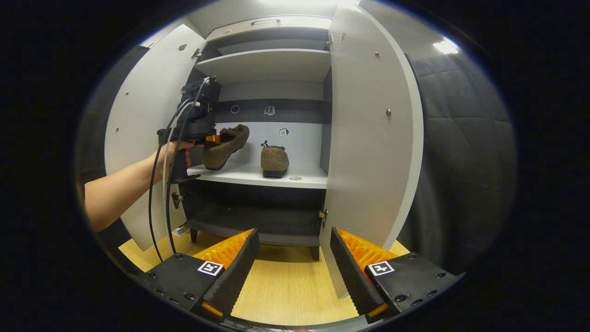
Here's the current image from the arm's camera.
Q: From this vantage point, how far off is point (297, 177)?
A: 403 millimeters.
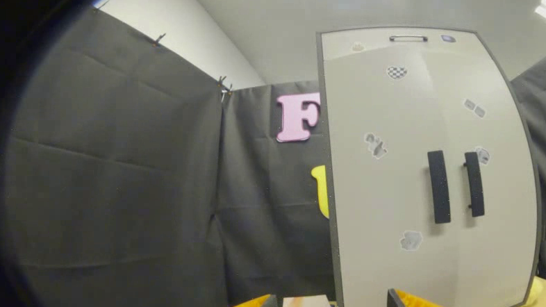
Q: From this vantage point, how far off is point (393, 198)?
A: 371 millimeters.
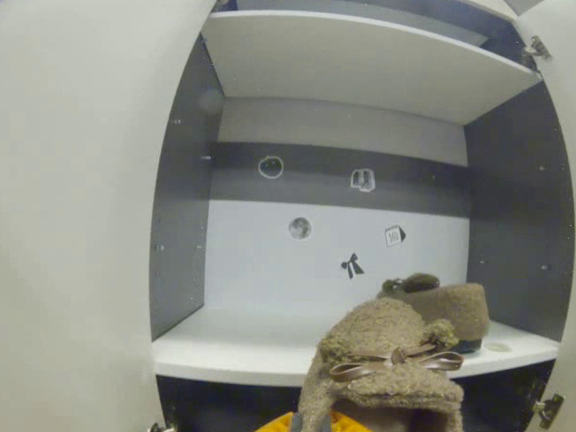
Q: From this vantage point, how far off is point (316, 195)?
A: 557 millimeters.
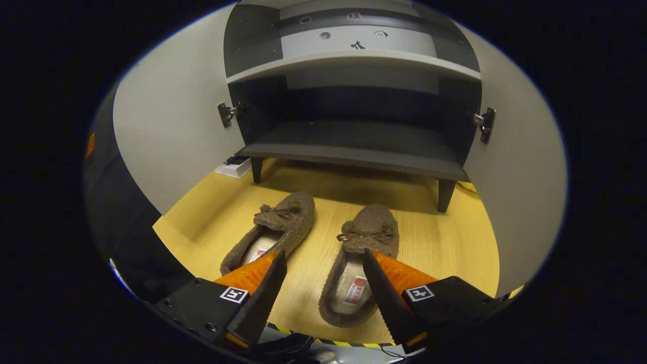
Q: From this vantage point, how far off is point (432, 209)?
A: 277 millimeters.
